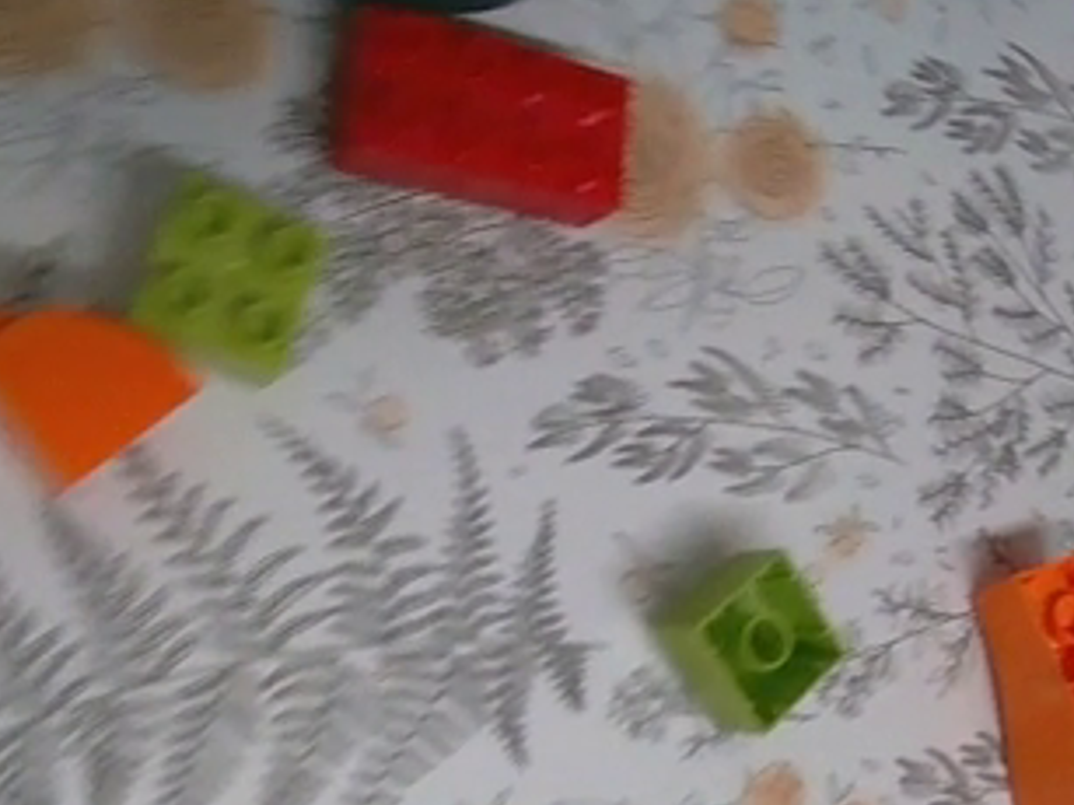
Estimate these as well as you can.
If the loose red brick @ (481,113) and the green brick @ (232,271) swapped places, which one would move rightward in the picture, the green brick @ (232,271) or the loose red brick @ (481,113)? the green brick
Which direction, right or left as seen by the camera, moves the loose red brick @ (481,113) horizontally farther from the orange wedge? right
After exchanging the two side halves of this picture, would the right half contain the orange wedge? yes
